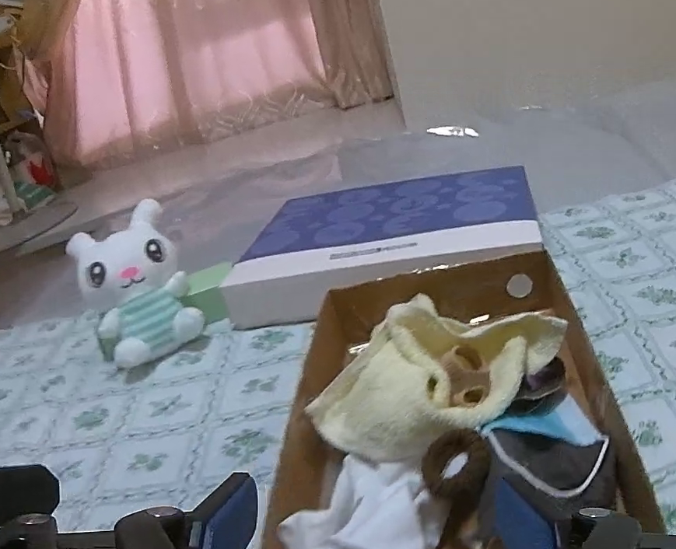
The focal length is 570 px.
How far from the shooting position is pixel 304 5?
1.984 metres

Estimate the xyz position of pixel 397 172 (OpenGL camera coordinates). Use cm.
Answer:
(10.8, 19.1, -107.1)

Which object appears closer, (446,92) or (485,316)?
(485,316)

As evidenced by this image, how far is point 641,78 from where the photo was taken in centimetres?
132.3

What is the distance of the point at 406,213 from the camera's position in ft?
2.324

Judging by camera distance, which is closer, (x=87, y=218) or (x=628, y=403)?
(x=628, y=403)

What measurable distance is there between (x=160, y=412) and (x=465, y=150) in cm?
79.1

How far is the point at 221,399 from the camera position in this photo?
55.8 centimetres

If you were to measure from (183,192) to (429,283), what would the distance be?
0.995m

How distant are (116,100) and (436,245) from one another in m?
1.966

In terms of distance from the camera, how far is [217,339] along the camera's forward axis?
675 mm

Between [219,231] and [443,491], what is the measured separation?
2.634 ft

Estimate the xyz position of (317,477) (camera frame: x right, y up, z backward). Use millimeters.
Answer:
(-15, -143, -396)

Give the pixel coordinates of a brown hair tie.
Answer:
(455, 466)

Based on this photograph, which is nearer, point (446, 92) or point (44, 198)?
point (446, 92)

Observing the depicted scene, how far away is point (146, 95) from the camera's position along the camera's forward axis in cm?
214.6

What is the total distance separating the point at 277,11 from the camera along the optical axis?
2.017 meters

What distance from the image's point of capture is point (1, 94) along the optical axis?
1.875 m

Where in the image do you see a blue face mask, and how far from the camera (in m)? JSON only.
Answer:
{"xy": [541, 425], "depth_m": 0.363}
